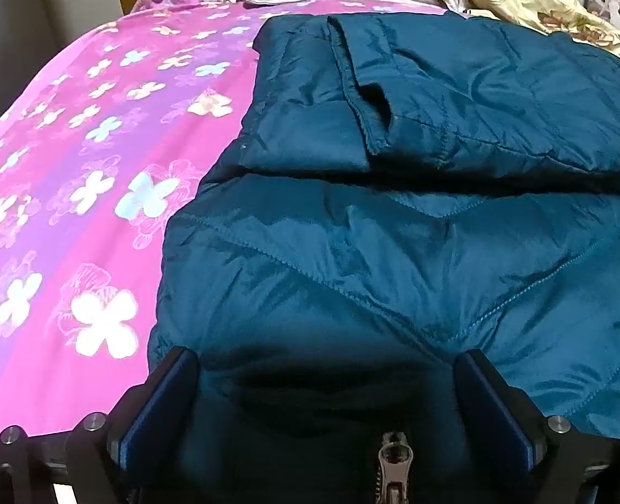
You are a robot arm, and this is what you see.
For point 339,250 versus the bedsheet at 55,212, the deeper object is the bedsheet at 55,212.
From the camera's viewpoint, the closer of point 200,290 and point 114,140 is point 200,290.
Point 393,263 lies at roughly 120 mm from the camera.
